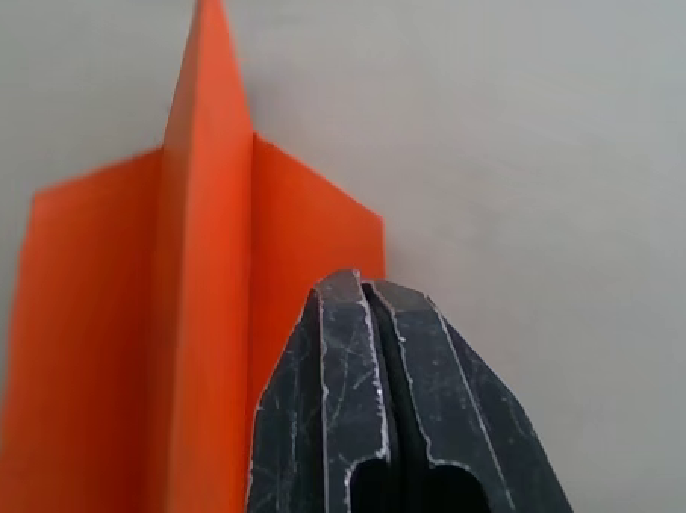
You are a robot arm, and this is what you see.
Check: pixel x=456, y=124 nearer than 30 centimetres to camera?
Yes.
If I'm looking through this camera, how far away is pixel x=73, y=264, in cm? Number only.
13.2
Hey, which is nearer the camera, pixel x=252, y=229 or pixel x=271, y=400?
pixel x=271, y=400
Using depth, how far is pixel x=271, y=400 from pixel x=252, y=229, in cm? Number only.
7.9
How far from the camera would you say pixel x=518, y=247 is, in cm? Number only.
16.1
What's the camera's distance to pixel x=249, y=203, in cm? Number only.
14.3
